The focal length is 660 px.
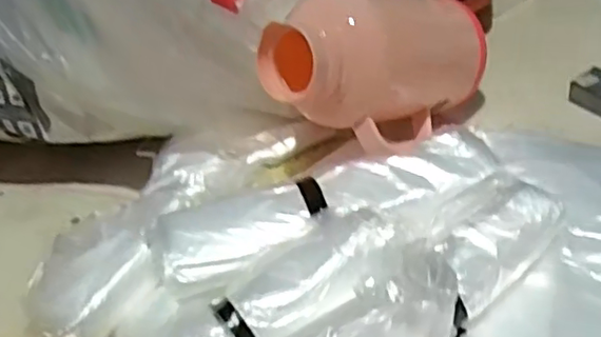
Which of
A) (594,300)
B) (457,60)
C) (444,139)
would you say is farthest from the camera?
(457,60)

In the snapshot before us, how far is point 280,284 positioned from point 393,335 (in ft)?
0.338

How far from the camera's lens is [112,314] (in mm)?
569

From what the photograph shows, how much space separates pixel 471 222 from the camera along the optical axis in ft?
1.684

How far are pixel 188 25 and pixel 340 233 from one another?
0.825ft

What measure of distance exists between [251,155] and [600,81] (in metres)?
0.395

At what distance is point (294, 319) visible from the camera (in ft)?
1.655

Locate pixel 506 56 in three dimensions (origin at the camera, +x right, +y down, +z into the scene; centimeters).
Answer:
(27.0, -14.8, 84.5)

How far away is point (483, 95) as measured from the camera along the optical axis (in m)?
0.784

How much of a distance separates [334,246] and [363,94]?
152 millimetres

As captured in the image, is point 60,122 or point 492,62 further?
point 492,62

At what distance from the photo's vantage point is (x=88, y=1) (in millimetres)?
649

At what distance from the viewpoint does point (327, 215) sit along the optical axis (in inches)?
22.31

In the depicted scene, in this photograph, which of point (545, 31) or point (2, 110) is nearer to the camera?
point (2, 110)

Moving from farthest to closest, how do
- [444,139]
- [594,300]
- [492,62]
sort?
[492,62], [444,139], [594,300]

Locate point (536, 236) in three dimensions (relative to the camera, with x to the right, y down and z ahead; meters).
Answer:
(0.190, 0.054, 0.510)

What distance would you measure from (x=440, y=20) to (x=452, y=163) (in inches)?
6.60

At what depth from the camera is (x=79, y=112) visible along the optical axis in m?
0.712

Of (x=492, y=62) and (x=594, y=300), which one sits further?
(x=492, y=62)

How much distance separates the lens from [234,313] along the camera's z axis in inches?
20.05

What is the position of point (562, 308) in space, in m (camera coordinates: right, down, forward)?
(0.199, 0.106, 0.476)

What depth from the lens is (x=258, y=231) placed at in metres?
0.574

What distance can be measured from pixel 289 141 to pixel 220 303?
236 mm
